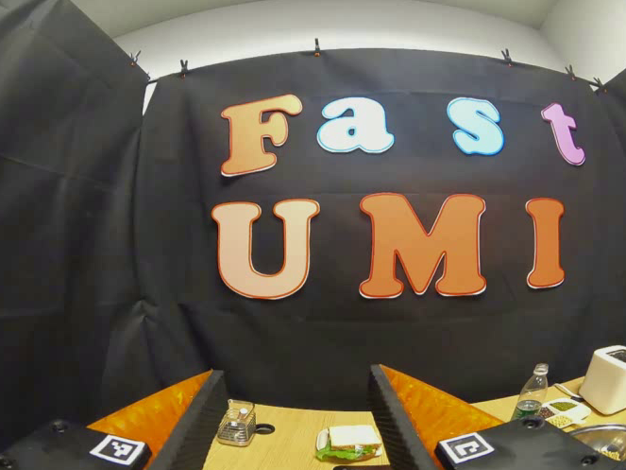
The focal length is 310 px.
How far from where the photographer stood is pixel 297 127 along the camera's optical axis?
37.61 inches

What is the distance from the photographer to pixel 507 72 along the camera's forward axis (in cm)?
85.3

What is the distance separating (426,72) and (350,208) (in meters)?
0.675

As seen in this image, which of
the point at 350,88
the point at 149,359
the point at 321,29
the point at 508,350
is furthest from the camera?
the point at 321,29

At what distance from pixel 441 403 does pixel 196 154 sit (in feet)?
3.651

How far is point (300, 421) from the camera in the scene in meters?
0.651

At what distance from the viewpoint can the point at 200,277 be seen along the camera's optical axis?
91.8 centimetres

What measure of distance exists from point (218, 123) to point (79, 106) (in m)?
0.527

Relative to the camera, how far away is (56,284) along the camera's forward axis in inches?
20.32

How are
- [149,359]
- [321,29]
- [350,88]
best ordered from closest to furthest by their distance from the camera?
[149,359], [350,88], [321,29]

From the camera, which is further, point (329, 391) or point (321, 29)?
point (321, 29)

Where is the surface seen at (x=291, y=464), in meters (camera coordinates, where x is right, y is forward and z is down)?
(-0.032, 0.440, 0.524)

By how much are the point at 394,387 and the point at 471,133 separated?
954mm

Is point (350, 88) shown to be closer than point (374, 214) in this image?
No

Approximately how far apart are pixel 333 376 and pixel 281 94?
108.7 cm

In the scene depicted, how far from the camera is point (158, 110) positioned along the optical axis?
1.053 metres

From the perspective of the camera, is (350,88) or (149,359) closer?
(149,359)

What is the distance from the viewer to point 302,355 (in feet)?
2.628

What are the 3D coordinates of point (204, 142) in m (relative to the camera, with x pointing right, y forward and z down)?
(-0.396, 1.019, -0.391)

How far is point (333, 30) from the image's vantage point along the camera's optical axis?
1.965m

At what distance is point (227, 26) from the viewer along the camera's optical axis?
227.8 centimetres

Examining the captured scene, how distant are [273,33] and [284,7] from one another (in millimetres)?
560

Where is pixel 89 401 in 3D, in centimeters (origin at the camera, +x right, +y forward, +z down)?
(-56.9, 50.5, 49.4)
